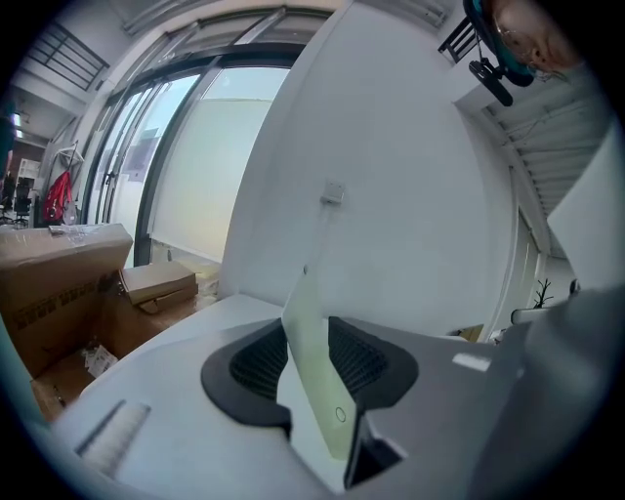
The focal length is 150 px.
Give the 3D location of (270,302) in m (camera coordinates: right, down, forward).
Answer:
(-0.162, 0.230, 0.593)

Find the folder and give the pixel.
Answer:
[314,381]

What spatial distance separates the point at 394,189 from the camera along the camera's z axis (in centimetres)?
59.1

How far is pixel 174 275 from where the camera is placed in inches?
16.44

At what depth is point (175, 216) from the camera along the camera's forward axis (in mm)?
859

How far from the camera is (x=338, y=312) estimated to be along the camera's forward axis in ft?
2.01

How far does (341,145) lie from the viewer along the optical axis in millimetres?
564

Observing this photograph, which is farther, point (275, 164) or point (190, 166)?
point (190, 166)

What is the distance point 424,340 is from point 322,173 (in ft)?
2.83

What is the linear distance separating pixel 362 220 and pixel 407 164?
0.39 meters

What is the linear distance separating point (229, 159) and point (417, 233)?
3.981 ft

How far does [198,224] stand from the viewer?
0.87 meters

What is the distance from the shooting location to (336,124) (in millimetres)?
553

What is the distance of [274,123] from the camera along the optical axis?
0.52 m

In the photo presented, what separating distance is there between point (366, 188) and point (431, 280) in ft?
1.91

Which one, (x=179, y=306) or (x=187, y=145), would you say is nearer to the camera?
(x=179, y=306)

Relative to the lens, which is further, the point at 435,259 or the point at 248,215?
the point at 435,259

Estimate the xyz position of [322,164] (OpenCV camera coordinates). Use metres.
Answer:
(0.058, -0.353, 0.567)
